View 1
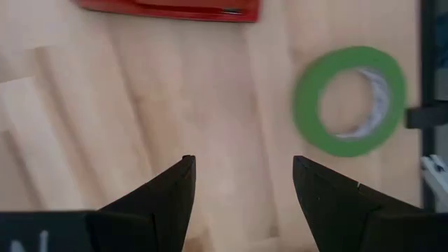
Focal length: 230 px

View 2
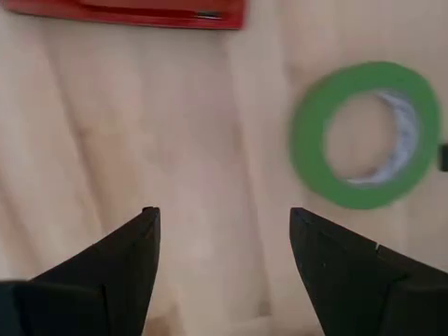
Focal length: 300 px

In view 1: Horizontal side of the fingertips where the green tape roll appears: right
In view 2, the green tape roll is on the right.
